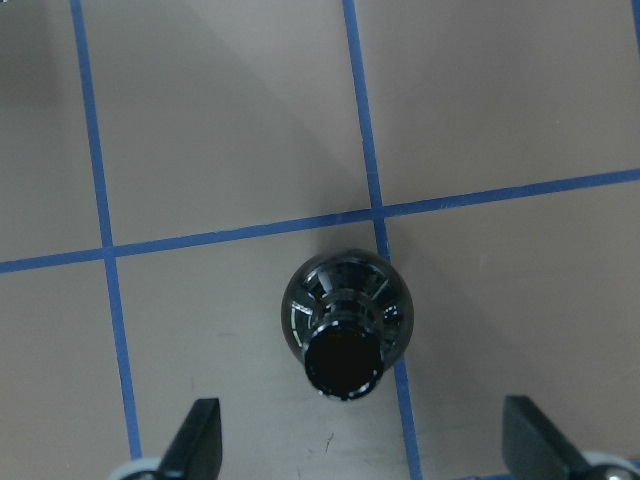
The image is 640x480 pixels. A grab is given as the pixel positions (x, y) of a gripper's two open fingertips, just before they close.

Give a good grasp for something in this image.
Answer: [[278, 312], [415, 335]]

